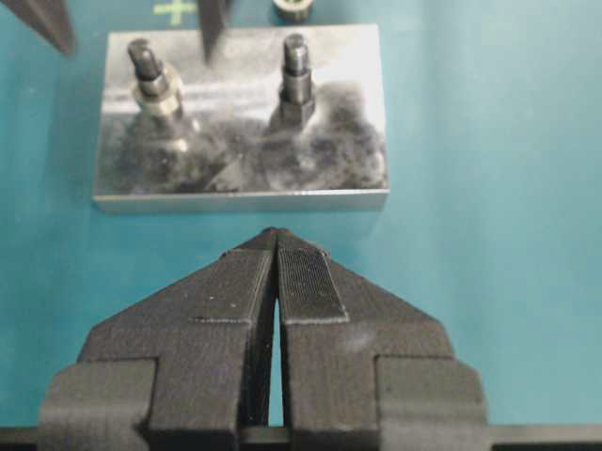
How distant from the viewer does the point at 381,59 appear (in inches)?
13.37

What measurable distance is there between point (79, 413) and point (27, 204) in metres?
0.274

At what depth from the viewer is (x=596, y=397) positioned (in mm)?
275

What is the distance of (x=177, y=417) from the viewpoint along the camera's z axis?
7.0 centimetres

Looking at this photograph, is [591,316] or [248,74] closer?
[591,316]

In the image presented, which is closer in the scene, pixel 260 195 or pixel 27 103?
pixel 260 195

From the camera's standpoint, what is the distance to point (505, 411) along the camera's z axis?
274 mm

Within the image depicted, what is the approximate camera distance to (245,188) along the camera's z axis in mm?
294

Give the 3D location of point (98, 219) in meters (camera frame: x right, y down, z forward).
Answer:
(-0.101, -0.001, 0.314)

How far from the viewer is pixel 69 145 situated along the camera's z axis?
12.94 inches

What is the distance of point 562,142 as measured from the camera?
31.8 cm

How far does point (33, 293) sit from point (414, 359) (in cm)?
26.7

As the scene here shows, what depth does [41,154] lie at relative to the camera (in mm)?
328

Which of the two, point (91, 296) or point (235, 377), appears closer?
point (235, 377)

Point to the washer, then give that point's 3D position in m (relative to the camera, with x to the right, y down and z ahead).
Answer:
[157, 90], at (-0.064, -0.063, 0.288)

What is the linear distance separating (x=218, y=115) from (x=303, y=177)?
0.056 meters

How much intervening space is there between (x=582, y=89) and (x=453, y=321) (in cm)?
15.2

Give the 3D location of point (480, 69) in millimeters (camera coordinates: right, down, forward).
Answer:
(107, -86, 335)
